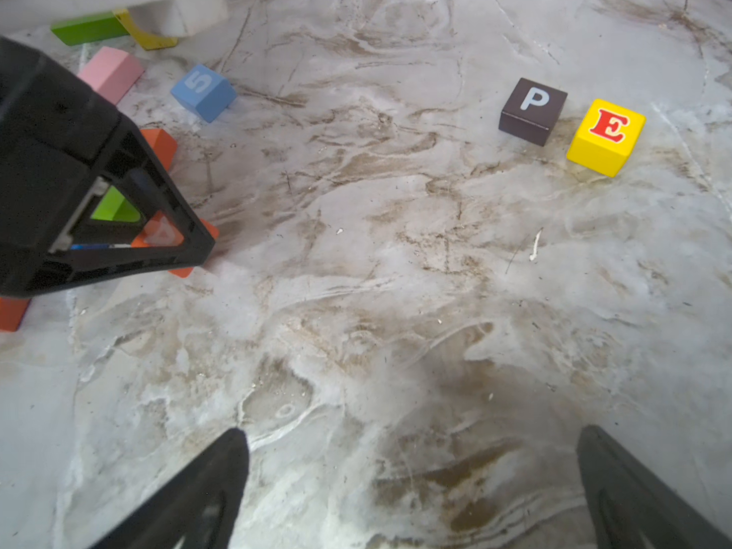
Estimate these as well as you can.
Query: What width must the gripper clear to close on the yellow block near 607,136?
A: 2.9 cm
B: 4.3 cm
Result: A: 2.9 cm
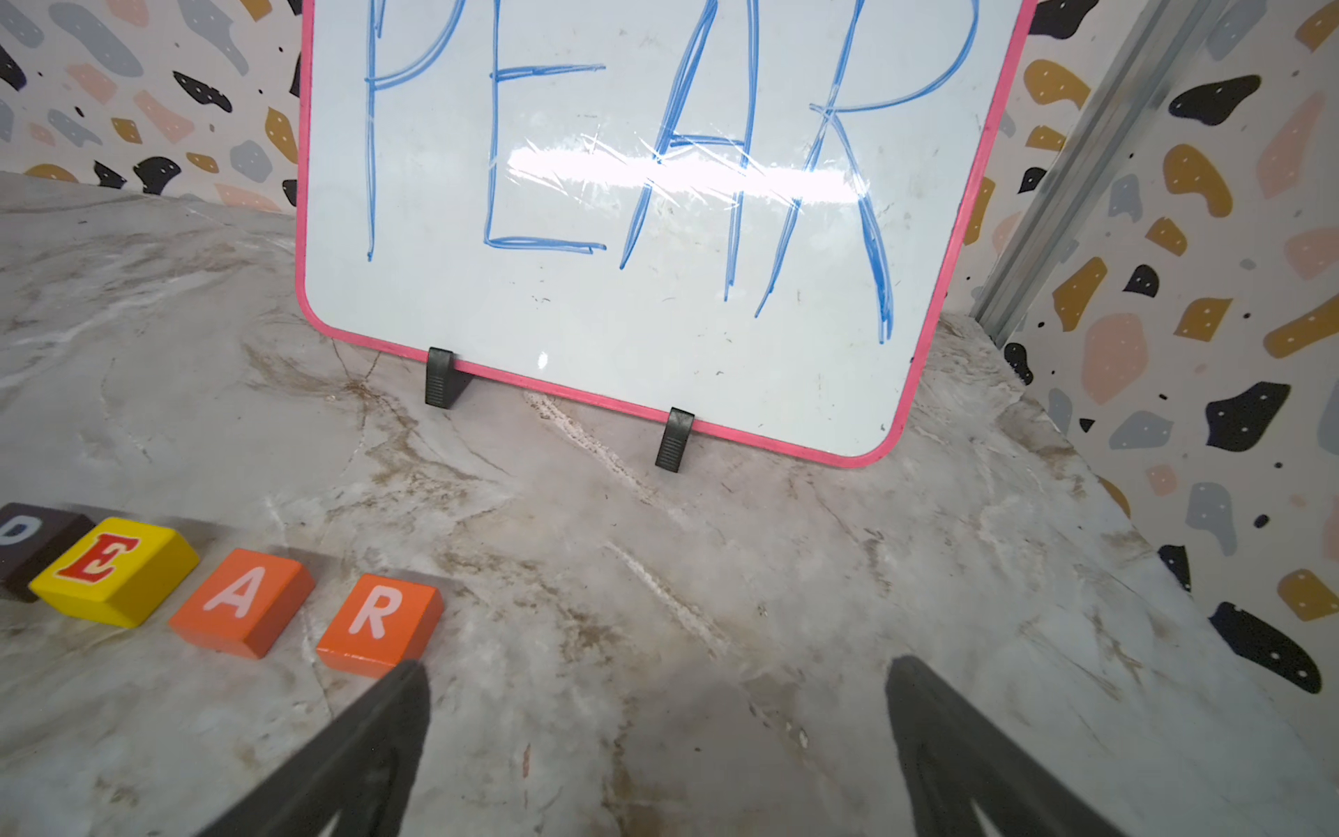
Query: What width must the gripper clear to close on the block near 239,612?
A: 14.3 cm
B: 3.3 cm
C: 6.9 cm
Result: B: 3.3 cm
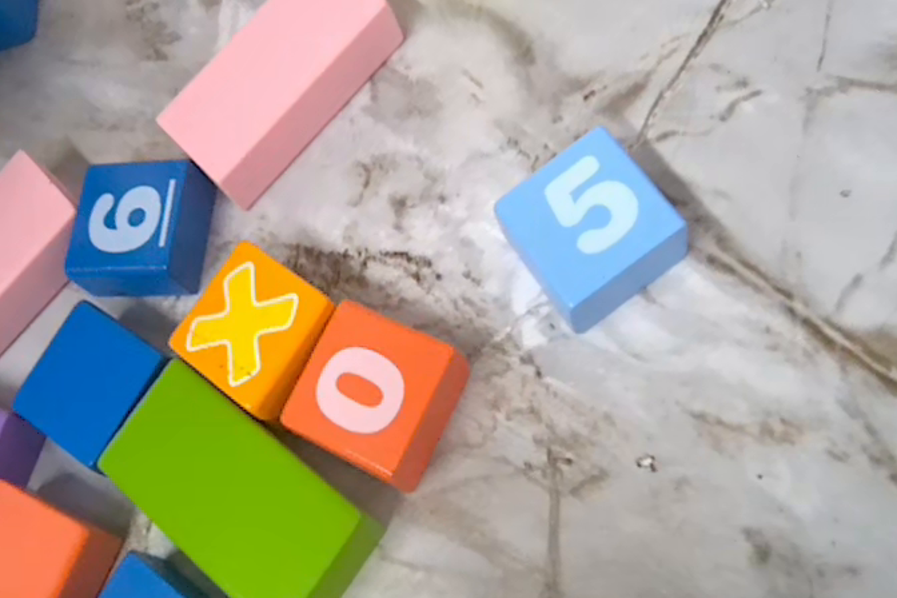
Query: What width must the gripper clear to close on the long green block near 230,495?
A: 9.8 cm
B: 5.3 cm
C: 2.9 cm
Result: C: 2.9 cm
